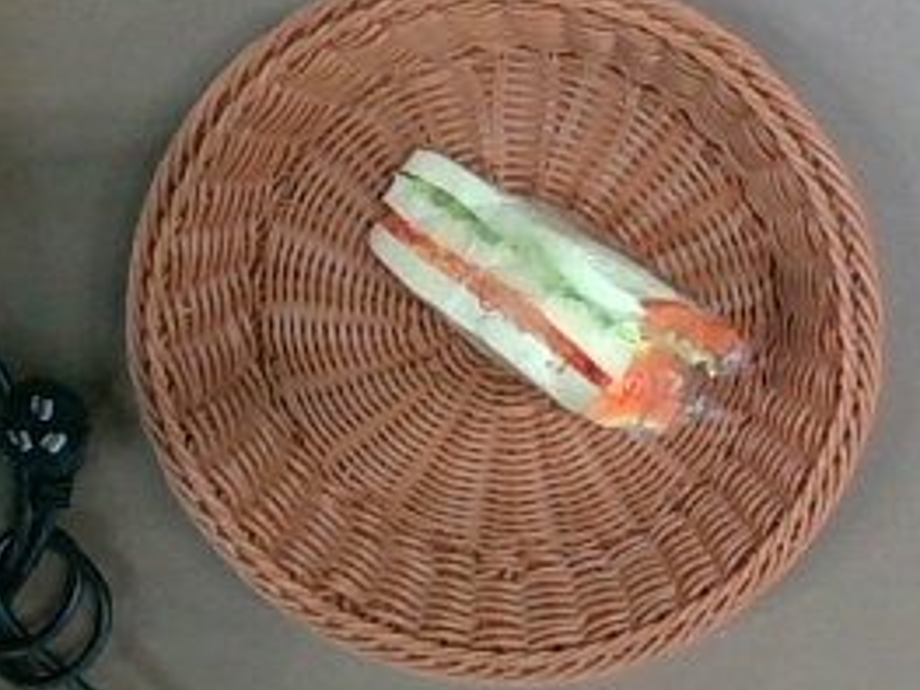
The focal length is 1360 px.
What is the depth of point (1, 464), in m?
0.59
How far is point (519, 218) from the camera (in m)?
0.50
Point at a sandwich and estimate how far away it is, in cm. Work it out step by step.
Position in the image: (554, 288)
Endpoints: (504, 359), (588, 238)
Size in pixels = √((588 − 504)² + (359 − 238)²) = 147 px
Actual size ≈ 5.2 cm
Depth = focal length × actual size ÷ size in pixels = 1360 × 5.2 ÷ 147 = 48.1 cm
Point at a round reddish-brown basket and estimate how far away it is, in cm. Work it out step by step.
Position in the image: (285, 432)
Endpoints: (126, 299), (880, 346)
Size in pixels = √((880 − 126)² + (346 − 299)²) = 755 px
Actual size ≈ 29.3 cm
Depth = focal length × actual size ÷ size in pixels = 1360 × 29.3 ÷ 755 = 52.8 cm
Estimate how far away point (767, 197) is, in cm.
54.0
